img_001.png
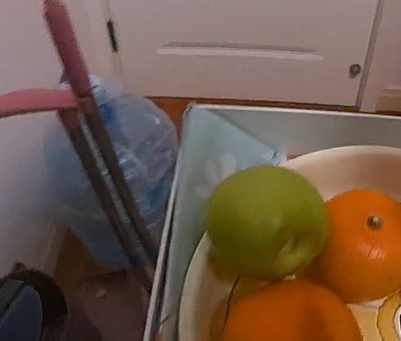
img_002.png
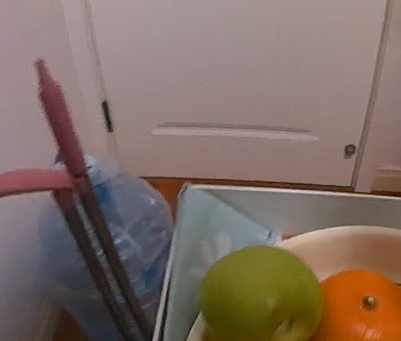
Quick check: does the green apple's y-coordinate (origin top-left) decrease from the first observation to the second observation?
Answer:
No.
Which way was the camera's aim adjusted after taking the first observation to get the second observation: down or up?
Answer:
Up.
